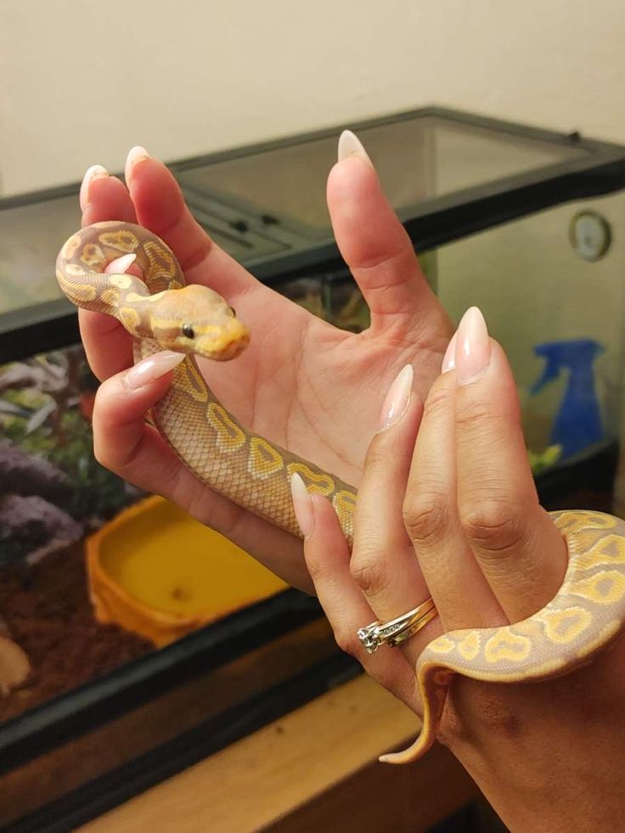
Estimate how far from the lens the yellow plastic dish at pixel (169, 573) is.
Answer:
1232 millimetres.
